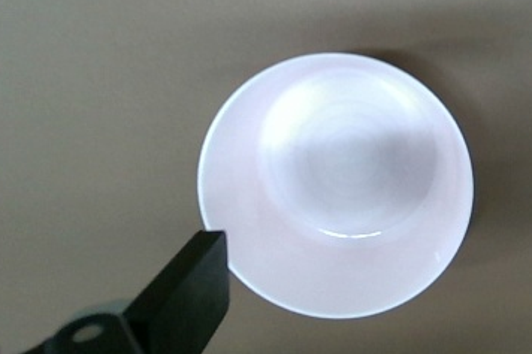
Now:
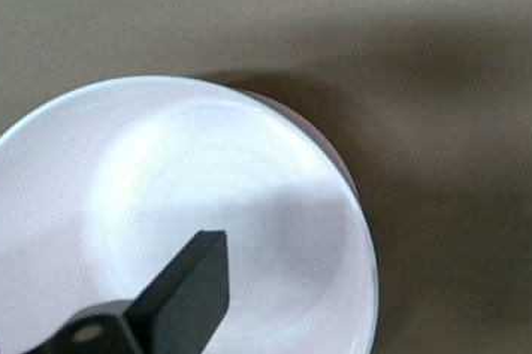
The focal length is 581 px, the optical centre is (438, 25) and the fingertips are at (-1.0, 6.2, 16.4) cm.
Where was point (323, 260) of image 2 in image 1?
[421, 179]
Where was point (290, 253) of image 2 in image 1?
[398, 174]
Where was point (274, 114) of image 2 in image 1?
[389, 78]
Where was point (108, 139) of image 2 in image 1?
[274, 99]
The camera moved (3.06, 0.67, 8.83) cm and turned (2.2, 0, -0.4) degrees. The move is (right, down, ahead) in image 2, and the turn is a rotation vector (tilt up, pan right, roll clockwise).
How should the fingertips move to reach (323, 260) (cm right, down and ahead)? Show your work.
Match in image 1: (421, 179)
Lens distortion: small
Without the rotation = (421, 179) rotated by (-2.2, 0, 0.4) degrees = (420, 203)
Shift in x = 420 - 323 = 97 px
Pixels from centre = 420 - 438 = -18 px
Depth = (focal length · move right - pixels from centre · move ahead) / shift = (581 · 3.06 - (-18) · 8.83) / 97 = (1777.86 - (-158.94)) / 97 = 1936.8 / 97 = 20.0 cm
Right of the camera = (x - centre x) · depth / focal length = (323 - 438) · 20.0 / 581 = -4.0 cm
Down from the camera = (y - centre y) · depth / focal length = (260 - 25) · 20.0 / 581 = 8.1 cm
From the fingertips = (right, down, depth) - fingertips = (-4.0, 8.1, 20.0) - (-1.0, 6.2, 16.4) = (-3.0, 1.9, 3.6) cm
Would the fingertips close on that exact spot? no
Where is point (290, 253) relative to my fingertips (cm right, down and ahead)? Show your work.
Match in image 1: (398, 174)
Lens distortion: small
Without the rotation = (398, 174) rotated by (-2.2, 0, 0.4) degrees = (396, 198)
Shift in x = 396 - 290 = 106 px
Pixels from centre = 396 - 438 = -42 px
Depth = (focal length · move right - pixels from centre · move ahead) / shift = (581 · 3.06 - (-42) · 8.83) / 106 = (1777.86 - (-370.86)) / 106 = 2148.72 / 106 = 20.3 cm
Right of the camera = (x - centre x) · depth / focal length = (290 - 438) · 20.3 / 581 = -5.2 cm
Down from the camera = (y - centre y) · depth / focal length = (253 - 25) · 20.3 / 581 = 8.0 cm
From the fingertips = (right, down, depth) - fingertips = (-5.2, 8.0, 20.3) - (-1.0, 6.2, 16.4) = (-4.2, 1.8, 3.9) cm
Would the fingertips close on that exact spot? no
